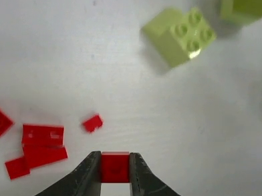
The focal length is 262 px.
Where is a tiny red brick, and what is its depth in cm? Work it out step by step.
Position in the image: (115, 168)
Endpoints: (114, 152), (114, 182)
Apparent span = 182 - 152 = 30 px
Physical span ≈ 1.6 cm
Depth = focal length * physical span / apparent span = 262 * 1.6 / 30 = 14.0 cm
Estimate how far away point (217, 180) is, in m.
0.266
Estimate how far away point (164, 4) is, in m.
0.244
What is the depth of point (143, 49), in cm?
24.0
